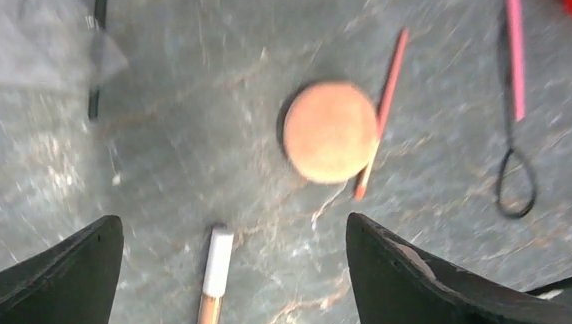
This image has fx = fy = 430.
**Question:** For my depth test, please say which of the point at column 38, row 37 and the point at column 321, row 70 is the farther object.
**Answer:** The point at column 321, row 70

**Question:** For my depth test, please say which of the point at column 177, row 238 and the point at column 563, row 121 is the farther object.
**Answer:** The point at column 563, row 121

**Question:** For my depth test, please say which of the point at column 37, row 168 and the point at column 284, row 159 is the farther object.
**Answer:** The point at column 284, row 159

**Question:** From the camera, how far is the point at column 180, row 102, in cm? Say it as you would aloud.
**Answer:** Twenty-three centimetres

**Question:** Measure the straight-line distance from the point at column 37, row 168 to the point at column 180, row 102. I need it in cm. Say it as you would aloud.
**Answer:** Eight centimetres

